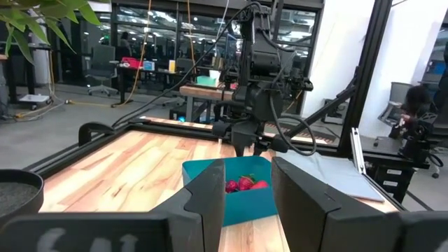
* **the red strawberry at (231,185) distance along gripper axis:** 30.5cm.
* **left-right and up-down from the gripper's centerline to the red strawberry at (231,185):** 0.1cm to the left, then 21.6cm down.
